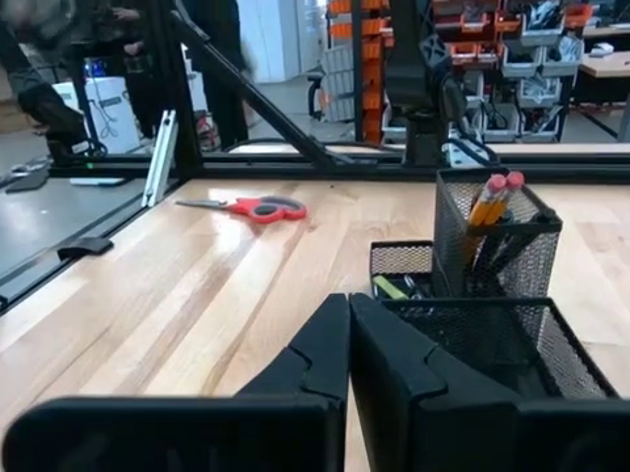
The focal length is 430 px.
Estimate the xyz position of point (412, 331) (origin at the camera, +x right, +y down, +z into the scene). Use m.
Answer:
(0.018, 0.018, 0.081)

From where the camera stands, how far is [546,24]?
169.3 centimetres

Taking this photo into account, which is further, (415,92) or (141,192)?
(141,192)

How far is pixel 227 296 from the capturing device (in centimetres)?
38.1

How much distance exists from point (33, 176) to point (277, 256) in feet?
12.414

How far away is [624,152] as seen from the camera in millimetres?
597

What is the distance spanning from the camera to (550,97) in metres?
1.811

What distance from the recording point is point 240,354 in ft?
1.032

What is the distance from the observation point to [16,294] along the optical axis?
0.406 meters

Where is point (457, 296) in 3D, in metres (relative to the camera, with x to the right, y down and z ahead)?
(0.091, 0.039, 0.275)

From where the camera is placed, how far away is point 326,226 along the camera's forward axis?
49.1 centimetres

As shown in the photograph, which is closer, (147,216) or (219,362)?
(219,362)

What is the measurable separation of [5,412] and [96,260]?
0.205 meters

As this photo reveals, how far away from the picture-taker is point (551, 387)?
0.246m

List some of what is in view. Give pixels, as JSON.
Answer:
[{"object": "black mesh tray", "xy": [499, 327]}]

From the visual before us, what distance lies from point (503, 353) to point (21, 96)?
748mm

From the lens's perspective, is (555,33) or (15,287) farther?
(555,33)

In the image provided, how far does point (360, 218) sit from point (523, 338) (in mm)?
266
